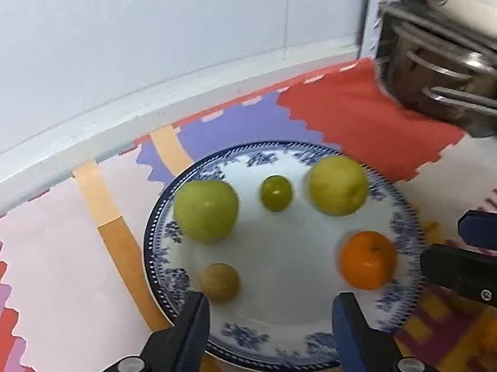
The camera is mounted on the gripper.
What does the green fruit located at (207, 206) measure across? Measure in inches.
1.8 inches.
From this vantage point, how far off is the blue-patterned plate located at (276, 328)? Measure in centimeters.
22.0 centimeters.
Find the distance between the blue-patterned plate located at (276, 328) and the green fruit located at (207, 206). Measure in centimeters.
9.7 centimeters.
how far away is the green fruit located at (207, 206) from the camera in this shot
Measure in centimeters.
24.3 centimeters.
